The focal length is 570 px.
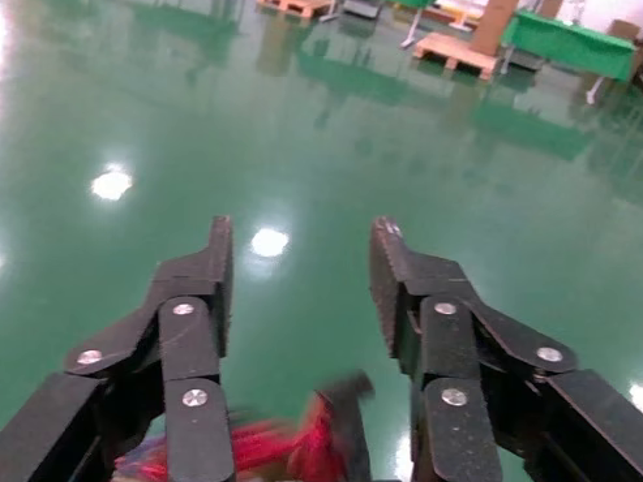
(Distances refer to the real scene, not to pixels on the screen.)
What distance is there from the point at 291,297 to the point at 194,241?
1.444 feet

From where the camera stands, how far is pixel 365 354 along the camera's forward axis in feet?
6.372

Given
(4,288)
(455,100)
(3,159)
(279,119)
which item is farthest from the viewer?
(455,100)

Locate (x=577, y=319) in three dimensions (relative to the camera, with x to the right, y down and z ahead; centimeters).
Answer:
(109.2, 33.9, 257.0)

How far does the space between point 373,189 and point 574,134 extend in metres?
2.966

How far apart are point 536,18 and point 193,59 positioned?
3752 millimetres

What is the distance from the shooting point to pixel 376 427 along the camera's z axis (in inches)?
66.73

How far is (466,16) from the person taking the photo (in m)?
7.359

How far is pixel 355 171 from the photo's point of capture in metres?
3.158

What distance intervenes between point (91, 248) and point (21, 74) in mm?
1604

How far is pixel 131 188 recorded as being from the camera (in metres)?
2.344

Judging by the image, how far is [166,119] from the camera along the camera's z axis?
9.866ft

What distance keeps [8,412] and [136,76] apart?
8.393ft

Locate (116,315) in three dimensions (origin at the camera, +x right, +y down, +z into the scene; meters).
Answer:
(-0.637, 0.233, 1.718)

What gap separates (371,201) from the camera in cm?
291.1

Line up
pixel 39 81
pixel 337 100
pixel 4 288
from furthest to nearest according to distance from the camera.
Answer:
pixel 337 100
pixel 39 81
pixel 4 288

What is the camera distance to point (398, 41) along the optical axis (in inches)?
250.36

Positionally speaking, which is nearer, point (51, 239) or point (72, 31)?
point (51, 239)

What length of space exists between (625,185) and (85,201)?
3843mm

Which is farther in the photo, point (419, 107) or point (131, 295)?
point (419, 107)

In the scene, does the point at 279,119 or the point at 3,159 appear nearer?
the point at 3,159

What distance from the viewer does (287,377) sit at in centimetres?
174.5

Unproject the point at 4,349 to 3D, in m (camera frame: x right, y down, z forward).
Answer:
(-0.867, 0.299, 1.481)
